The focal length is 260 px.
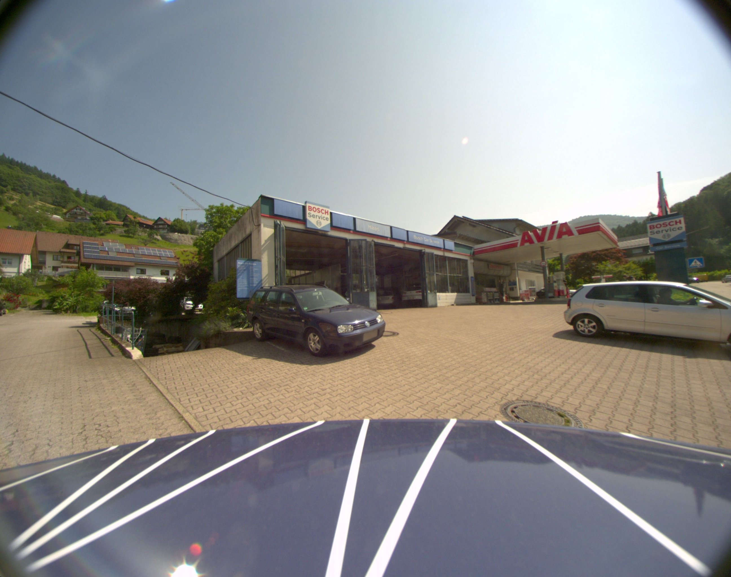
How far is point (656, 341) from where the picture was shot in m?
5.72

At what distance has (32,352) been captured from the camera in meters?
7.47

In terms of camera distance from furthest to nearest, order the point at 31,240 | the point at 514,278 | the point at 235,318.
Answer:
the point at 31,240
the point at 514,278
the point at 235,318

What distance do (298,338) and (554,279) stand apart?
2028 cm

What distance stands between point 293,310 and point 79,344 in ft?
28.1

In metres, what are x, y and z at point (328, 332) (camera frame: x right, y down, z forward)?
(-0.76, 0.79, 5.02)

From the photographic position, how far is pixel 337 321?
5535 mm

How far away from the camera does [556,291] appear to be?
18.8m

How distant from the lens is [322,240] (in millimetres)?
14251

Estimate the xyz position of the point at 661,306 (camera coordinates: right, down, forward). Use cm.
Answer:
(717, 36, 624)

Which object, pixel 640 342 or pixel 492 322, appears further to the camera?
pixel 492 322

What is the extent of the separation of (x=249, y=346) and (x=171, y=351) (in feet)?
36.9

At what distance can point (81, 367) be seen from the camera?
5.88 meters

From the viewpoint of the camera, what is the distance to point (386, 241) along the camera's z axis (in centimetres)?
1459

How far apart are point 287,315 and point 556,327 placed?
8979 mm

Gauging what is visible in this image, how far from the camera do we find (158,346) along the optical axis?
1440 centimetres

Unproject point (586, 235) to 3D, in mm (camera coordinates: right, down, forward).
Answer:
(13421, -3418, 15684)

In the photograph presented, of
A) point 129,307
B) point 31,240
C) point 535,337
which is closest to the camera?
point 535,337

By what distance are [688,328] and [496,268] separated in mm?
19116

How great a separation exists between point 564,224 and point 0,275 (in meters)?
79.0

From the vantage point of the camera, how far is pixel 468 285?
20812 mm

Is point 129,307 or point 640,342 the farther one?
point 129,307

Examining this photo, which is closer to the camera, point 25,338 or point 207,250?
point 25,338
